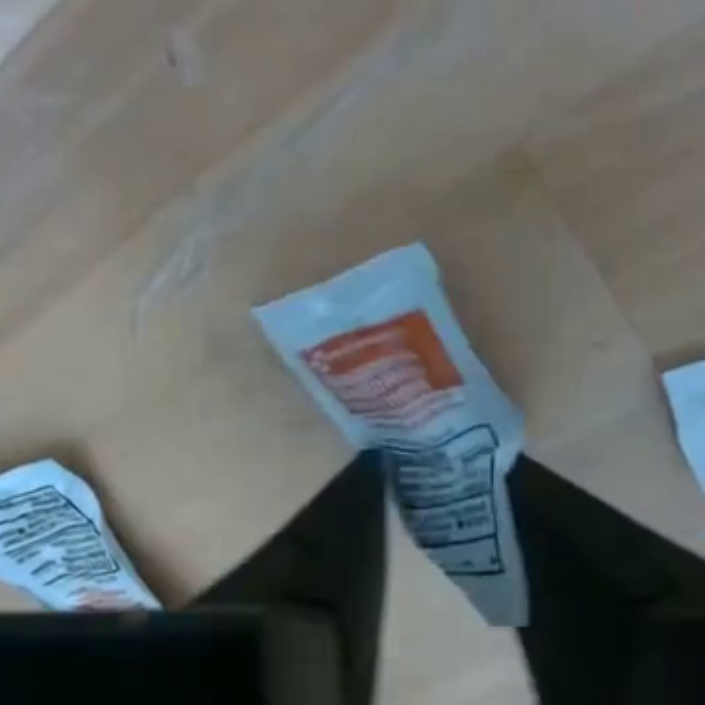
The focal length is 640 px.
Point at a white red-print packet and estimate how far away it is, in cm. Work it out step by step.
Pixel: (365, 335)
Edge pixels: (338, 276), (528, 617)
Apparent span = sqrt((528 - 338)**2 + (617 - 276)**2) = 390 px
True span ~ 5.4 cm
Distance = focal length * true span / apparent span = 640 * 5.4 / 390 = 8.9 cm
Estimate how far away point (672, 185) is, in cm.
7.6
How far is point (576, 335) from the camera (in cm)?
8.9
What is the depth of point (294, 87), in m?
0.075
